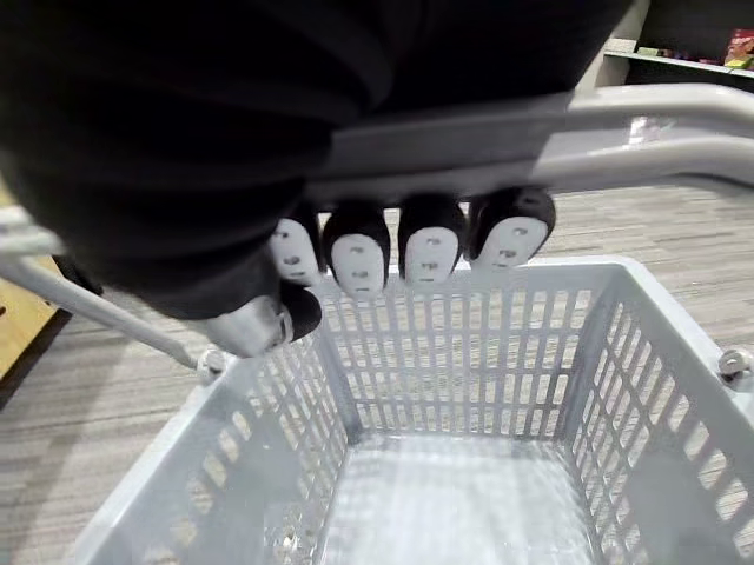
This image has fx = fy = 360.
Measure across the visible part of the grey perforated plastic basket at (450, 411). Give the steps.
True size ≈ 23.0 cm
Edge pixels: (180, 411), (743, 411)
Size in pixels = 743 − 180 = 563 px
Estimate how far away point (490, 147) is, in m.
0.068
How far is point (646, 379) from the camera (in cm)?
20.6
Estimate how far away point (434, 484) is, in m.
0.342
